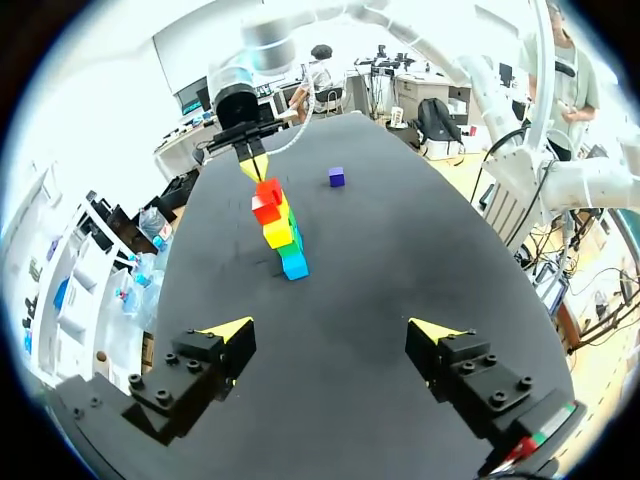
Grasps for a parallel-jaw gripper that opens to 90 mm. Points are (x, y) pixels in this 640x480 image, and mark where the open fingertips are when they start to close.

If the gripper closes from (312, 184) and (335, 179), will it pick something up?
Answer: No

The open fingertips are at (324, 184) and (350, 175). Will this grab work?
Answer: Yes

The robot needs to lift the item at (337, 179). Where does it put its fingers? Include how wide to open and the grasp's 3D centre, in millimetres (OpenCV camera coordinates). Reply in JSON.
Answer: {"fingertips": [[326, 182], [349, 178]], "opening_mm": 50, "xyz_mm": [18, -140, 447]}

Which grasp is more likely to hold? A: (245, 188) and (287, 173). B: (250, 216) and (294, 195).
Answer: B

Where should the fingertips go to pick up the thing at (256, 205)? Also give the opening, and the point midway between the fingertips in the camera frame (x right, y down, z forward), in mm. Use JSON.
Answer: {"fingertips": [[253, 219], [291, 203]], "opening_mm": 60, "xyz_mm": [-82, -47, 290]}

